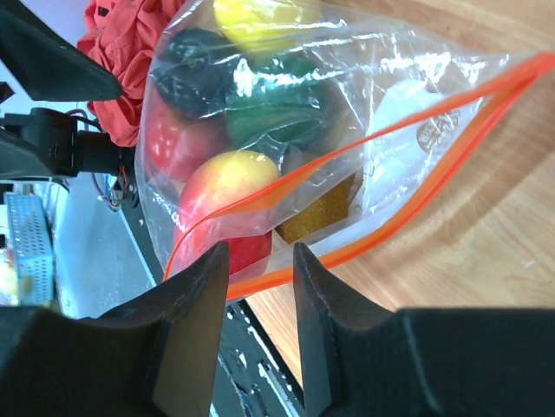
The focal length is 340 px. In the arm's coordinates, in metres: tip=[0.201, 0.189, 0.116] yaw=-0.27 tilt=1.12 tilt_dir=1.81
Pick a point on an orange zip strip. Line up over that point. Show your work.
Orange zip strip: at (519, 77)
Where the gripper would land: (350, 242)
Error right in the image ~ 0.082 m
Error up in the image ~ 0.079 m
Image right, in the arm's axes = (cos(yaw), sin(yaw)) = (cos(-0.27), sin(-0.27)) = (0.964, -0.267)
Image up, in the arm's axes = (-sin(yaw), cos(yaw)) = (0.267, 0.964)
Move = error right * image right + error up * image up = 0.082 * (0.964, -0.267) + 0.079 * (0.267, 0.964) = (0.100, 0.054) m
New position = tip + move = (0.201, 0.189) + (0.100, 0.054) = (0.301, 0.243) m
Distance to move = sqrt(0.100**2 + 0.054**2) = 0.114 m
Lined up to begin with (within 0.02 m)? 0.114 >= 0.02, so no
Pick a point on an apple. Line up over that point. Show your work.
Apple: at (234, 174)
Where the gripper would land: (350, 242)
Error right in the image ~ -0.046 m
Error up in the image ~ 0.040 m
Image right, in the arm's axes = (cos(yaw), sin(yaw)) = (cos(-0.27), sin(-0.27)) = (0.964, -0.267)
Image up, in the arm's axes = (-sin(yaw), cos(yaw)) = (0.267, 0.964)
Move = error right * image right + error up * image up = -0.046 * (0.964, -0.267) + 0.040 * (0.267, 0.964) = (-0.034, 0.051) m
New position = tip + move = (0.201, 0.189) + (-0.034, 0.051) = (0.167, 0.240) m
Distance to move = sqrt((-0.034)**2 + 0.051**2) = 0.061 m
Lined up to begin with (within 0.02 m)? 0.061 >= 0.02, so no
